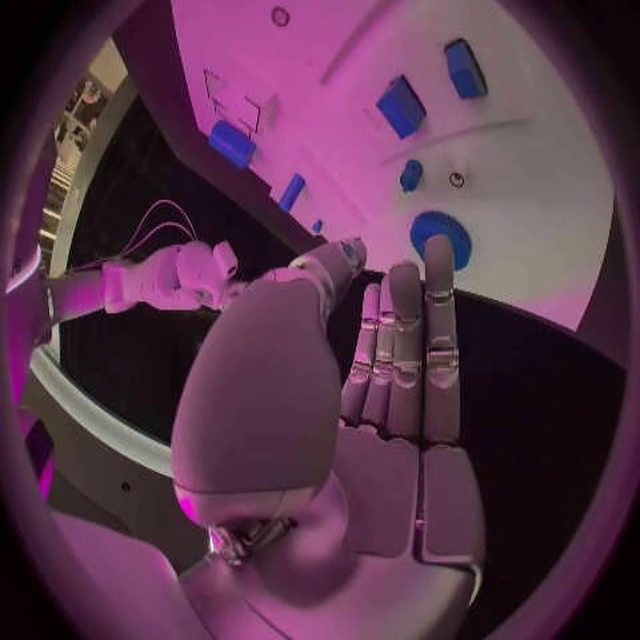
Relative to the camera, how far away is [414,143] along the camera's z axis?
8.4 centimetres

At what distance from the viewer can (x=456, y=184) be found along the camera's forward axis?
7.8 centimetres

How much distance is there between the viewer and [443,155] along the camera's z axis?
0.079m

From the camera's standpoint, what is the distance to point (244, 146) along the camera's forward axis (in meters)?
0.182

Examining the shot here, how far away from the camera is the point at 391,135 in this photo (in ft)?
0.298

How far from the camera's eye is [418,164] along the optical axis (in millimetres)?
97
